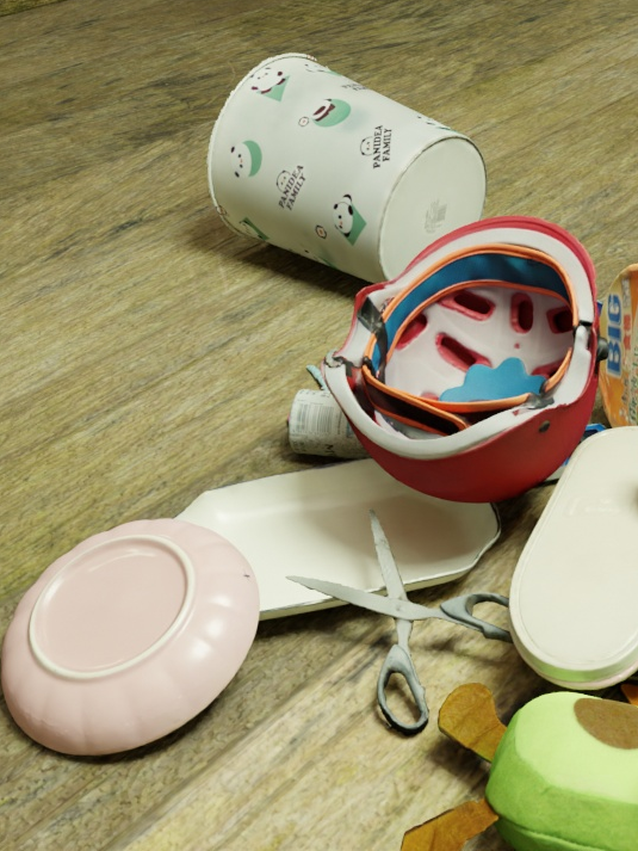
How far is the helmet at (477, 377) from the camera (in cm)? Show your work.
Opposite edges: (475, 221), (473, 503)
Physical size parallel to the image plane ~ 22.2 cm
Size in the image = sqrt((475 - 473)**2 + (503 - 221)**2) = 282 px
Focal length ~ 1090 px
Distance from the camera = focal length * physical size / size in the image = 1090 * 22.2 / 282 = 85.8 cm
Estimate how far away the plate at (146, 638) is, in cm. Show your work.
Opposite edges: (4, 635), (256, 633)
Physical size parallel to the image plane ~ 17.6 cm
Size in the image = sqrt((256 - 4)**2 + (635 - 633)**2) = 252 px
Distance from the camera = focal length * physical size / size in the image = 1090 * 17.6 / 252 = 76.1 cm
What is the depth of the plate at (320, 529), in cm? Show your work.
Opposite edges: (178, 515), (499, 533)
Physical size parallel to the image plane ~ 25.2 cm
Size in the image = sqrt((499 - 178)**2 + (533 - 515)**2) = 322 px
Distance from the camera = focal length * physical size / size in the image = 1090 * 25.2 / 322 = 85.3 cm
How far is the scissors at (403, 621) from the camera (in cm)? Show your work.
Opposite edges: (290, 575), (414, 734)
Physical size parallel to the image plane ~ 14.1 cm
Size in the image = sqrt((414 - 290)**2 + (734 - 575)**2) = 202 px
Distance from the camera = focal length * physical size / size in the image = 1090 * 14.1 / 202 = 76.1 cm
